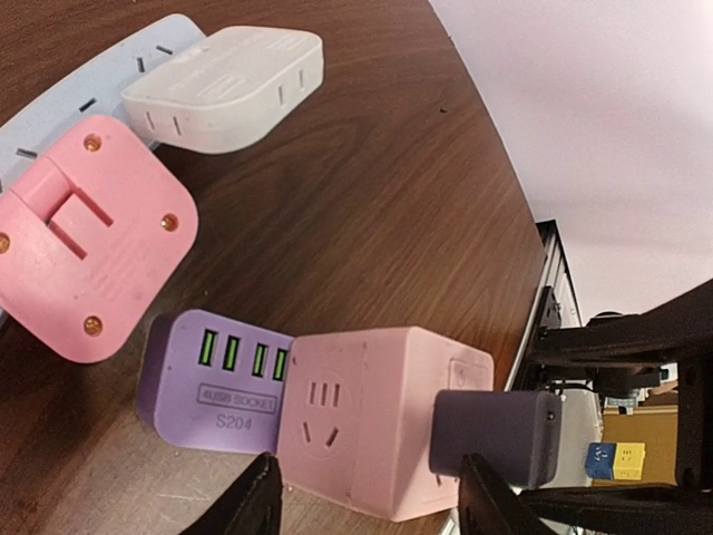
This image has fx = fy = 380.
### A list of the two items meant to run from right to left was accidentally written left to right. Which item heads that mistaken list, the pink plug at x=100, y=223 or the white plug at x=218, y=97? Answer in JSON.
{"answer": "the pink plug"}

### If the camera were pointing due south, would the white plug at x=218, y=97 be west or east of the pink plug at x=100, y=223? Answer in JSON.
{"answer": "west"}

